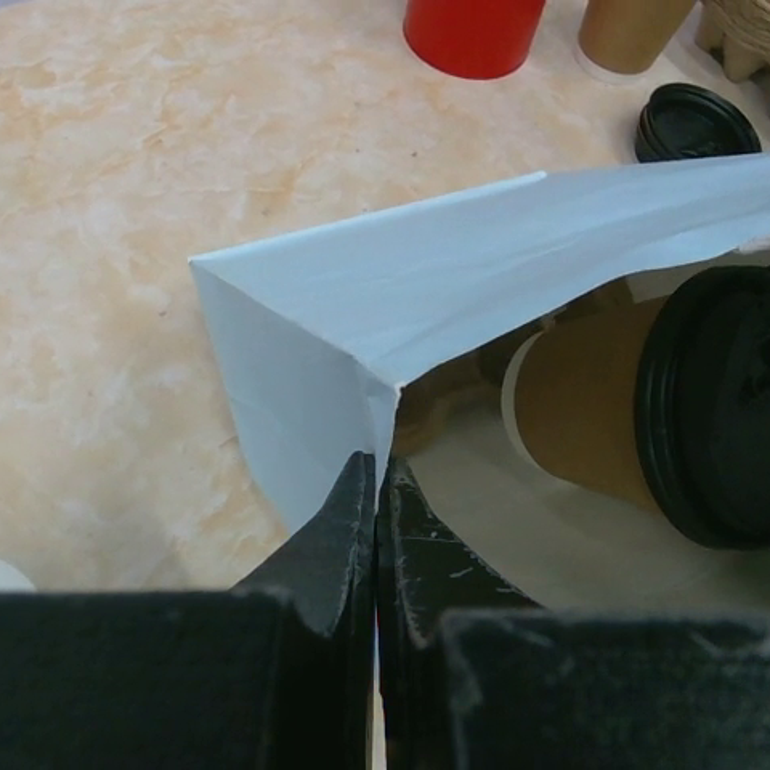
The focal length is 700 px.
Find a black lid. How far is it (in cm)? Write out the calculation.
Position in the image: (748, 377)
Edge pixels: (747, 268), (747, 546)
Span in the image = 546 - 268 = 278 px
Real span ≈ 8.1 cm
Distance from the camera = focal length · real span / span in the image = 700 · 8.1 / 278 = 20.4 cm
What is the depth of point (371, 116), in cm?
51.3
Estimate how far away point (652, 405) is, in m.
0.20
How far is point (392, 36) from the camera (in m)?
0.56
